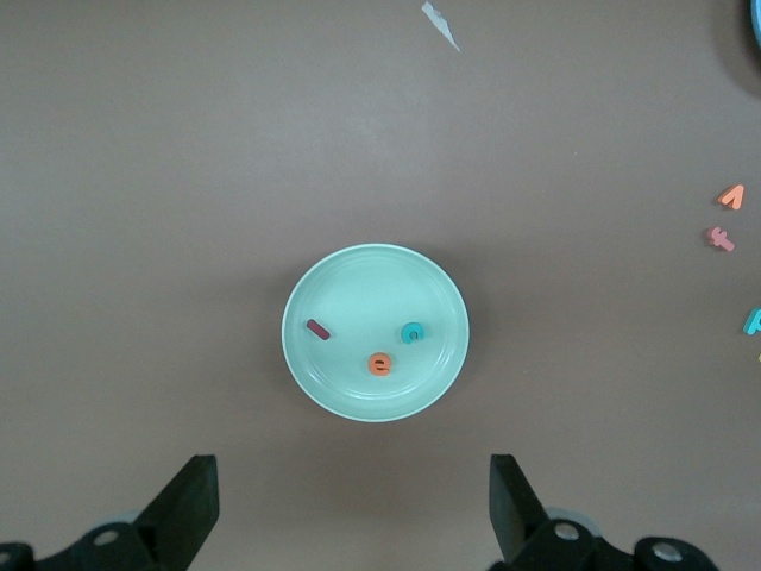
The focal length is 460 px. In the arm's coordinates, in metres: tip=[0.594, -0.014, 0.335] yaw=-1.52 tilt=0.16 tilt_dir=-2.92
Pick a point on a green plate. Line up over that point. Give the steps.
Green plate: pixel (369, 290)
Where the gripper would land: (365, 271)
Gap right in the image ≈ 0.004 m
Gap up in the image ≈ -0.021 m
Image right, in the arm's axes = (cos(yaw), sin(yaw)) = (cos(-1.52), sin(-1.52)) = (0.051, -0.999)
Image up, in the arm's axes = (-sin(yaw), cos(yaw)) = (0.999, 0.051)
Move = gap right × image right + gap up × image up = 0.004 × (0.051, -0.999) + (-0.021) × (0.999, 0.051) = (-0.021, -0.005) m
New position = tip + move = (0.594, -0.014) + (-0.021, -0.005) = (0.573, -0.019) m
Distance to move = √((-0.021)² + (-0.005)²) = 0.022 m
Already lined up (within 0.02 m)? 0.022 ≥ 0.02, so no
